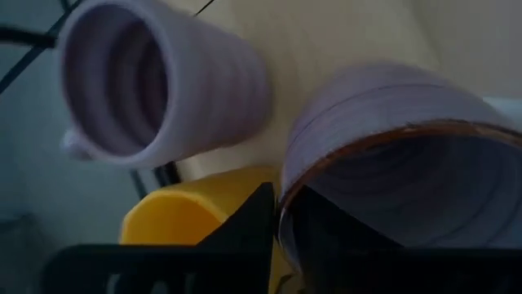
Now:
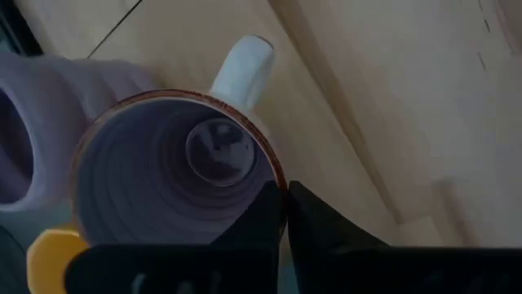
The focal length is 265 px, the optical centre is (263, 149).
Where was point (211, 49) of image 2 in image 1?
[323, 20]
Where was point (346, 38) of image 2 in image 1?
[467, 17]
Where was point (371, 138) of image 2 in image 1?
hidden
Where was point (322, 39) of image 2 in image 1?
[437, 18]
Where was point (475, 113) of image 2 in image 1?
out of view
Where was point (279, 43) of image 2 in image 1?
[406, 13]
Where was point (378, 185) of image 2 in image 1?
hidden
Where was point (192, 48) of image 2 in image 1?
[299, 19]
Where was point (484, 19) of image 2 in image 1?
out of view
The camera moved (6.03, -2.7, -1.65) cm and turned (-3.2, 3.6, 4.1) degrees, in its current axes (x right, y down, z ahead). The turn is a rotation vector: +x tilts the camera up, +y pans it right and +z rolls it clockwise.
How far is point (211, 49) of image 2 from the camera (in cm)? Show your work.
Same point in image 1: (323, 20)
Lens distortion: small
With the camera's turn undone = (323, 20) rotated by (3.2, -3.6, -4.1) degrees = (297, -1)
Shift in x = 297 - 211 = 86 px
Pixels from centre = 297 - 263 = 34 px
Depth = (focal length * move right - pixels from centre * move ahead) / shift = (265 * 6.03 - 34 * (-1.65)) / 86 = (1597.95 - (-56.1)) / 86 = 1654.05 / 86 = 19.2 cm
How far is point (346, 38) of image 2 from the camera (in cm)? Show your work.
Same point in image 1: (467, 17)
Lens distortion: small
With the camera's turn undone = (467, 17) rotated by (3.2, -3.6, -4.1) degrees = (437, -9)
Shift in x = 437 - 346 = 91 px
Pixels from centre = 437 - 263 = 174 px
Depth = (focal length * move right - pixels from centre * move ahead) / shift = (265 * 6.03 - 174 * (-1.65)) / 91 = (1597.95 - (-287.1)) / 91 = 1885.05 / 91 = 20.7 cm
